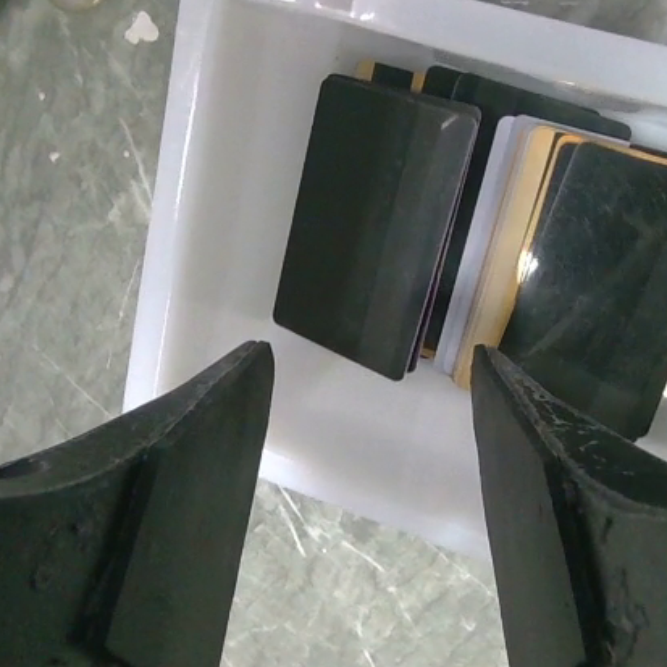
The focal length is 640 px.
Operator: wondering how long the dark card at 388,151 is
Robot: 8.1 cm
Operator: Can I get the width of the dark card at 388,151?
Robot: 4.6 cm
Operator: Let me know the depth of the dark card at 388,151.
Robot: 17.7 cm
